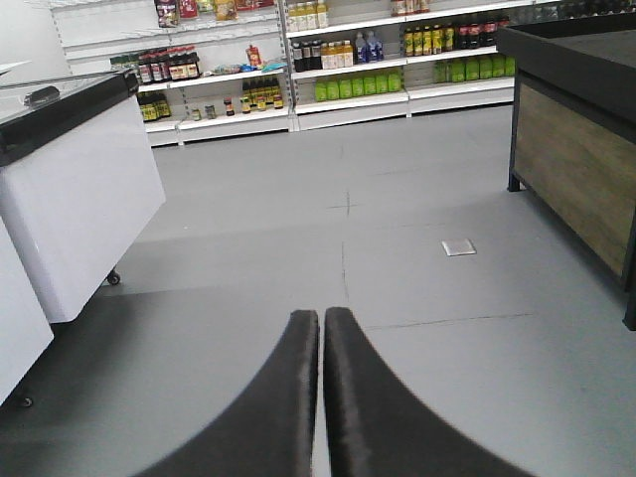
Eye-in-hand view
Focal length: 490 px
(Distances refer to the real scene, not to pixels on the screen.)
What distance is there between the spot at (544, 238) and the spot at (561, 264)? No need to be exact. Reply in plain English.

I'd say 0.2 m.

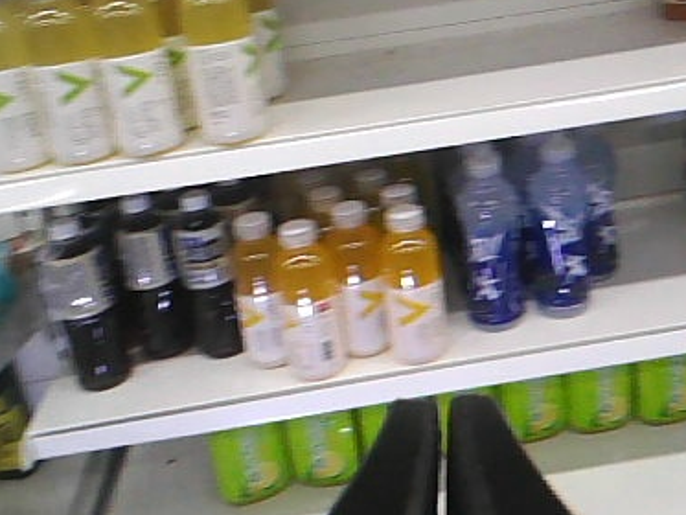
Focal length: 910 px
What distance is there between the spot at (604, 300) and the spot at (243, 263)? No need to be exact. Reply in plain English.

I'd say 0.4 m.

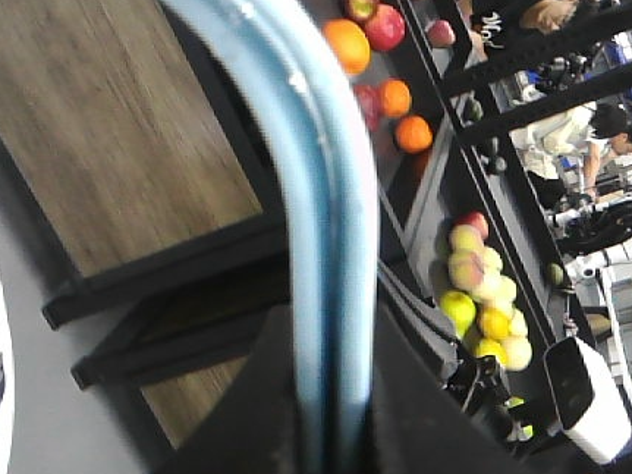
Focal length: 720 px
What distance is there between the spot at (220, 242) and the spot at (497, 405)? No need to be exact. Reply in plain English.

I'd say 0.9 m.

